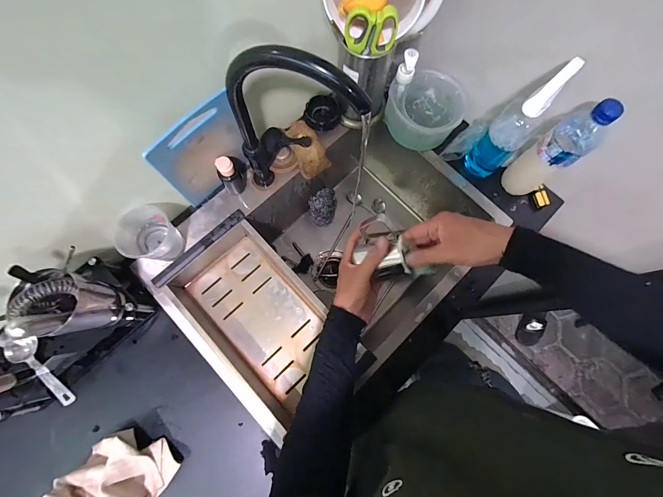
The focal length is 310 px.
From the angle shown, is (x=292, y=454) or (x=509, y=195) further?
(x=509, y=195)

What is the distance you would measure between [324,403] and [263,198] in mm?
405

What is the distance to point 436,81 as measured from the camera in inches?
25.06

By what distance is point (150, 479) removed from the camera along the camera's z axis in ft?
1.559

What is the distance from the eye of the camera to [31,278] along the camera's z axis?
394mm

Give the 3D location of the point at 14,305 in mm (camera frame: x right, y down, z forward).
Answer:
(-392, 71, 382)

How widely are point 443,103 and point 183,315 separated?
65.4 centimetres

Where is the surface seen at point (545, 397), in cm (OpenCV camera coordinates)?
(99.7, 69.4, 144.0)

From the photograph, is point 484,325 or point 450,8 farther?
point 484,325

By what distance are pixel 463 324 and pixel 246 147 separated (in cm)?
135.2

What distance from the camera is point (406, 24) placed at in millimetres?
483

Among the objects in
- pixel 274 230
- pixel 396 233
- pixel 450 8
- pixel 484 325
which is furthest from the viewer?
pixel 484 325

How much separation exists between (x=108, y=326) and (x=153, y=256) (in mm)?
128

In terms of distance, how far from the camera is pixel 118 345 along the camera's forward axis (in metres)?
0.548

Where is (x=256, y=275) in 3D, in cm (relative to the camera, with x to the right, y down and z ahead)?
(-15.4, 5.5, 63.0)

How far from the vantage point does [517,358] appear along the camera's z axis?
149.4 centimetres

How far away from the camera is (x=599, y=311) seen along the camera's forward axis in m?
0.341

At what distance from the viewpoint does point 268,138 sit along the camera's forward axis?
1.868 ft

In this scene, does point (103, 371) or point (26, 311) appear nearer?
point (26, 311)

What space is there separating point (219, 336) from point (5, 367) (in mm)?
310

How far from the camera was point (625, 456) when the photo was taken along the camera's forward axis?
0.224 m

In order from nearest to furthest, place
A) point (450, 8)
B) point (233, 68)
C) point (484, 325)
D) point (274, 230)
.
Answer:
point (233, 68)
point (450, 8)
point (274, 230)
point (484, 325)

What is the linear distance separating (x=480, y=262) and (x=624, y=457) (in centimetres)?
20.7
